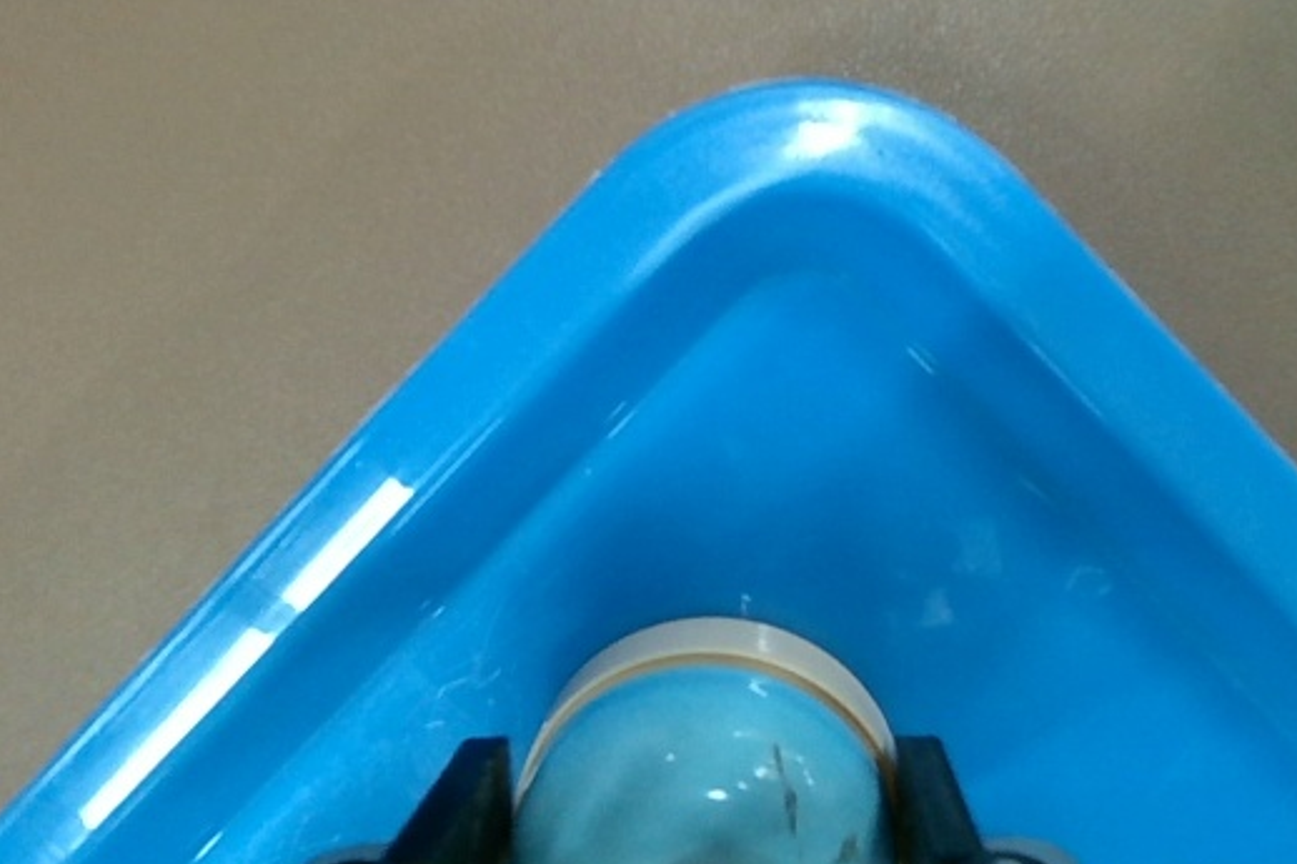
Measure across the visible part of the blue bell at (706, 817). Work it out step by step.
Real size ≈ 5.4 cm
Endpoints: (514, 817), (892, 817)
Apparent size = 892 - 514 = 378 px
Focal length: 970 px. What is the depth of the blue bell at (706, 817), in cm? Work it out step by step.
Depth = focal length · real size / apparent size = 970 · 5.4 / 378 = 13.9 cm
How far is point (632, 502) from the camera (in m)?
0.161
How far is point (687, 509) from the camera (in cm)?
16.1
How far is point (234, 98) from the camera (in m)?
0.157
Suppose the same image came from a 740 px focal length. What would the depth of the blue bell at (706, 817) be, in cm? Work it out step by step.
Depth = focal length · real size / apparent size = 740 · 5.4 / 378 = 10.6 cm
